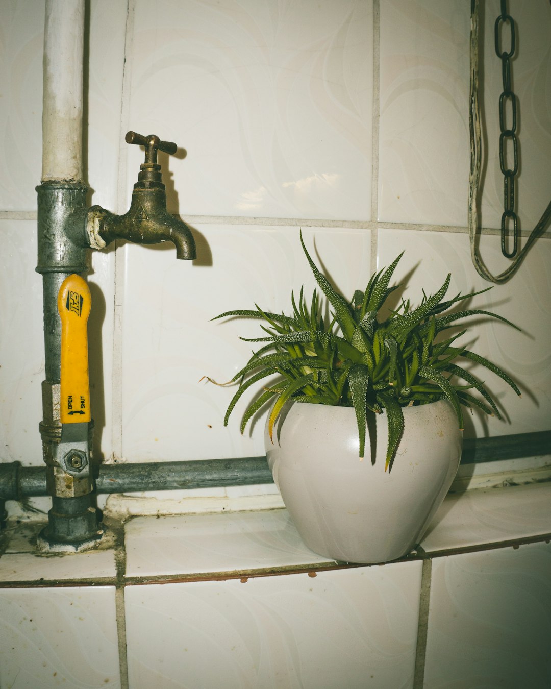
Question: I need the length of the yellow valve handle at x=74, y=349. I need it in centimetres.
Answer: 10.2 centimetres

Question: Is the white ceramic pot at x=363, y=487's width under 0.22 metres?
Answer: Yes

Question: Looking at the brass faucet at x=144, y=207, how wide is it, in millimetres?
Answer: 76 millimetres

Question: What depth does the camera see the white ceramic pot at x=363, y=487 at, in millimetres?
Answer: 394 millimetres

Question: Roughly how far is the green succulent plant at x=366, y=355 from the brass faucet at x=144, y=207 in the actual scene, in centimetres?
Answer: 18.2 centimetres

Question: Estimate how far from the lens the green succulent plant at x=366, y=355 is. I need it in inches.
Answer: 16.4 inches

